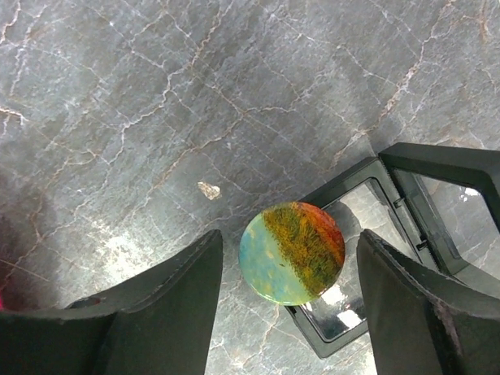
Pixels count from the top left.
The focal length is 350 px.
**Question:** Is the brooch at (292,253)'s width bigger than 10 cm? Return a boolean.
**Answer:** False

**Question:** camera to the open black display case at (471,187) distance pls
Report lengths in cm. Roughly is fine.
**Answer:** 10

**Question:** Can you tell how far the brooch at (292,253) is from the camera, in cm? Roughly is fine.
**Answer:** 14

